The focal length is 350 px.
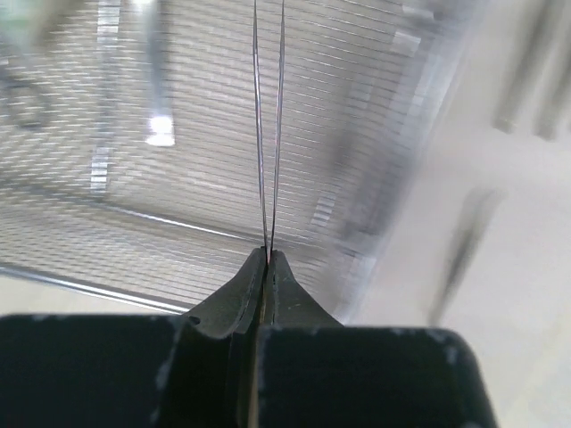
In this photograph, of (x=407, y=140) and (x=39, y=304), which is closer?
(x=407, y=140)

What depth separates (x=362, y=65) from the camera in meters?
0.20

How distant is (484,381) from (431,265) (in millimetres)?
134

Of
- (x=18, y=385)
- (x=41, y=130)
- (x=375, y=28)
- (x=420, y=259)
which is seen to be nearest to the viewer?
(x=18, y=385)

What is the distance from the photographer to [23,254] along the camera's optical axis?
25.6cm

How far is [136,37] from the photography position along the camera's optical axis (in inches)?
7.86

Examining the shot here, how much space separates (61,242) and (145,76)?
5.39 inches

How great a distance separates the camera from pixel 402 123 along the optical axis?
0.22 meters

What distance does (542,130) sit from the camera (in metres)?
0.22

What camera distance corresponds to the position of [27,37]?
0.20 metres

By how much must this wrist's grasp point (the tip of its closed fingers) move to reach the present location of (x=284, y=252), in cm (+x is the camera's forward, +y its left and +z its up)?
(10.4, -0.6, -0.9)

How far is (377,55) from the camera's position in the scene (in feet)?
0.67

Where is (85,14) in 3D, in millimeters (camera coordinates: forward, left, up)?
(195, 112, 114)

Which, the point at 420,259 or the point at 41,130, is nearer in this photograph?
the point at 41,130

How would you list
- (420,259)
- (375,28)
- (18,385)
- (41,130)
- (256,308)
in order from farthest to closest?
(420,259) → (41,130) → (375,28) → (256,308) → (18,385)

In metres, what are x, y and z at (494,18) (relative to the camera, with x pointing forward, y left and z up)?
(0.195, -0.119, 0.112)

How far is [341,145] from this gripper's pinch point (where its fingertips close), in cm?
10.6

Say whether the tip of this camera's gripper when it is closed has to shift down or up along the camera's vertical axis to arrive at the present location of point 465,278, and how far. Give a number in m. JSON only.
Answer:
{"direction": "down", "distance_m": 0.029}

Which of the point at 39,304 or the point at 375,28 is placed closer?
the point at 375,28

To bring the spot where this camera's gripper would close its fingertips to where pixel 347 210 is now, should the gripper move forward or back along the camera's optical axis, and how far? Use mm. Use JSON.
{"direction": "forward", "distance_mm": 91}

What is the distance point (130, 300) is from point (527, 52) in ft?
1.03

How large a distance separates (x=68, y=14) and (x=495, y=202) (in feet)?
0.95

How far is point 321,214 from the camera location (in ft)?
0.79

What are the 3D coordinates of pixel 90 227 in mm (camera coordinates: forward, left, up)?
(246, 137, -8)

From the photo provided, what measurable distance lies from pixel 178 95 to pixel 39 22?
8.5 centimetres

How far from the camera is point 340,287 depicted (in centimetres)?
26.4

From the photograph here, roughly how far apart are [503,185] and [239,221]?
0.18 metres
